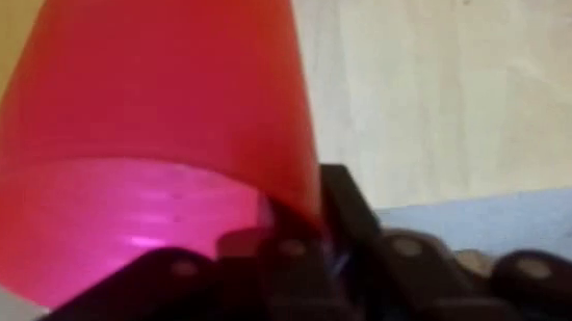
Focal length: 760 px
**Determine whether point (332, 30) or point (255, 277) is closer to the camera.**
point (255, 277)

**How far back from the lens is point (389, 132), in cm? Number only.**
33.9

**Tell me which of point (328, 207) and point (514, 97) is more distant from the lens.**
point (514, 97)

